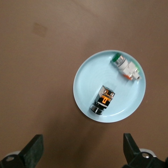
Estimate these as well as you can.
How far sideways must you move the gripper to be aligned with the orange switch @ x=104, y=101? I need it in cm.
3.7 cm right
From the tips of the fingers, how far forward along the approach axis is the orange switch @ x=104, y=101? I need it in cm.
about 16.1 cm
